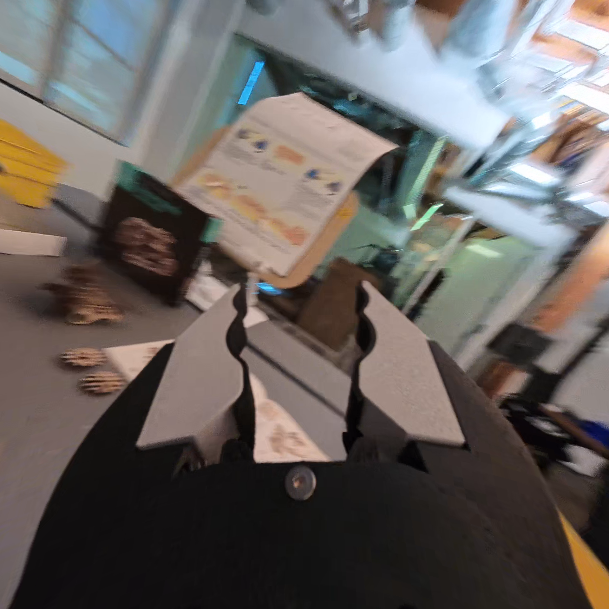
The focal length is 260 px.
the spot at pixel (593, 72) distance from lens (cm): 188
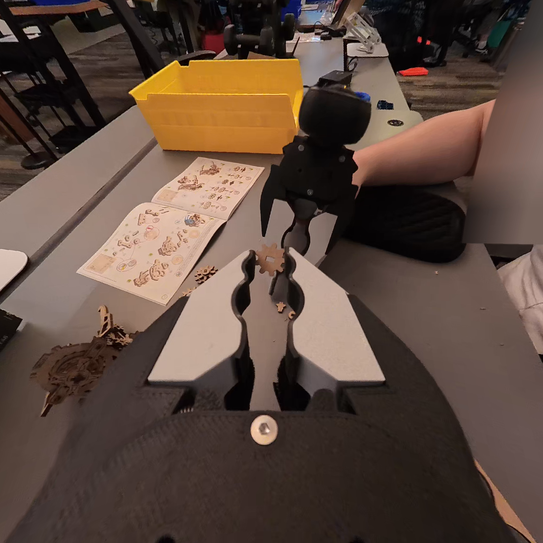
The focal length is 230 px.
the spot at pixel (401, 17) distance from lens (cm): 137
